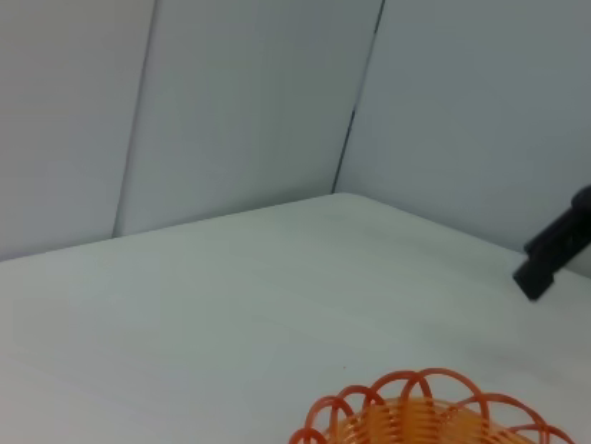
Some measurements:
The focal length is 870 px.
What distance is the spot at (491, 32) from the camera at? 86.3 cm
For the log: distance between the spot at (158, 86) and the spot at (485, 102)? 37.8 cm
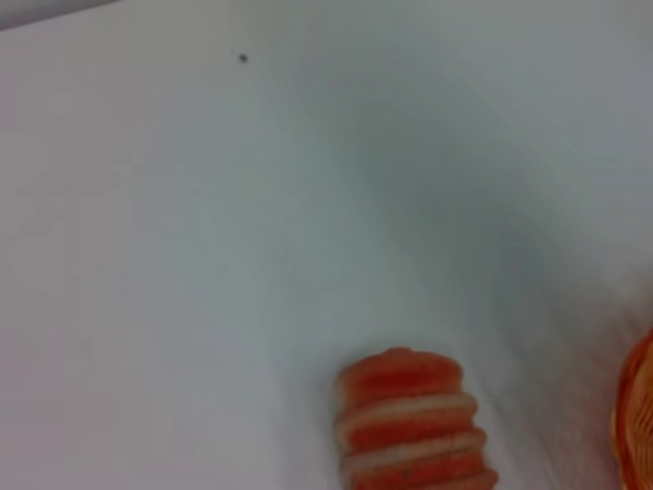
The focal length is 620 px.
What distance is the spot at (190, 436) from the camera at? 25.9 cm
For the log: distance between the spot at (190, 436) and the spot at (91, 386)? 4.5 cm
